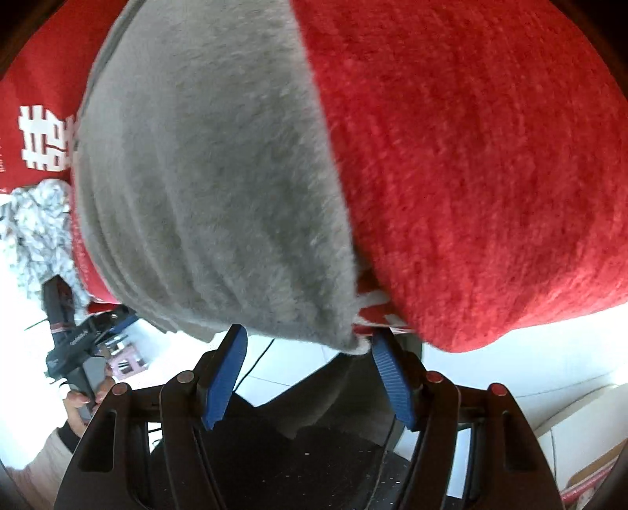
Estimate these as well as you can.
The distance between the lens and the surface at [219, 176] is 74 mm.
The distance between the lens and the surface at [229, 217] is 82 mm.
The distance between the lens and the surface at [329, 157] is 61 mm.
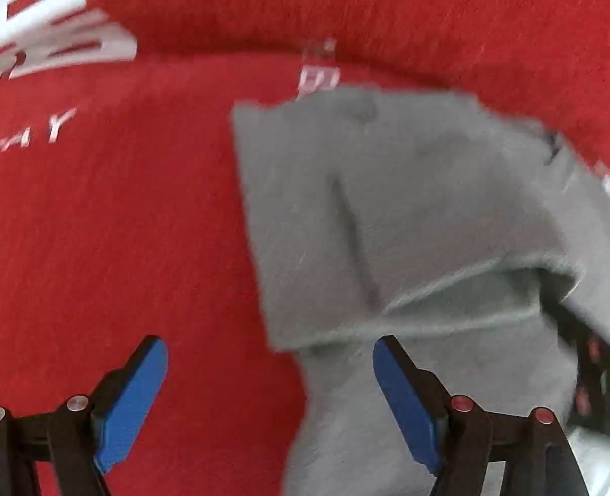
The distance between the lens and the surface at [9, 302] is 144 mm.
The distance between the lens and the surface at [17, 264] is 152 mm.
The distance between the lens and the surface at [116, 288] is 165 mm.
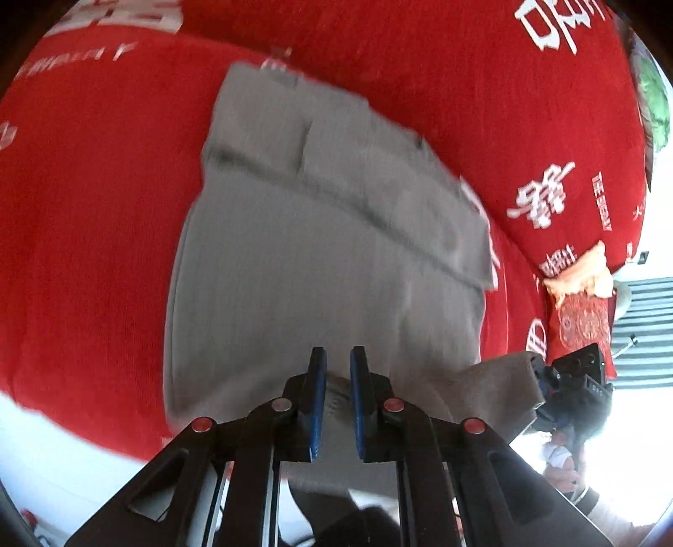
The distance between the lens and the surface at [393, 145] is 379 mm.
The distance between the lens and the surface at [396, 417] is 78 mm.
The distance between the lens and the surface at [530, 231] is 544 mm.
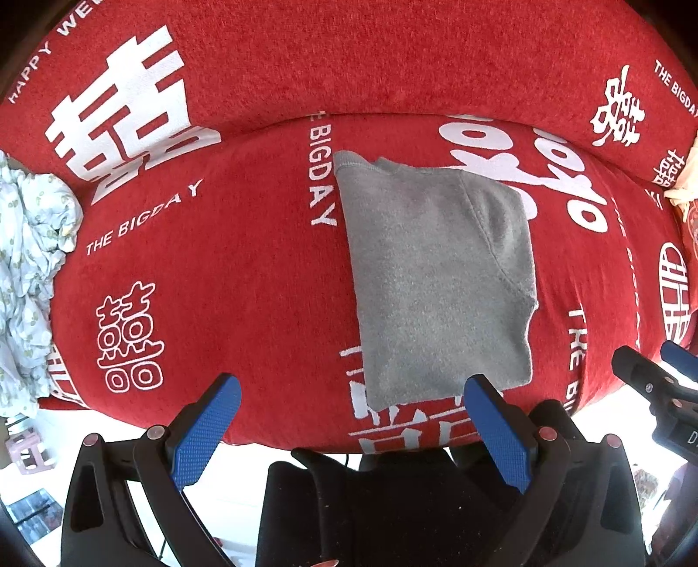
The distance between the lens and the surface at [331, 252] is 330 mm.
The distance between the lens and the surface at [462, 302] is 271 mm.
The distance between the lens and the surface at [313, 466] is 305 mm.
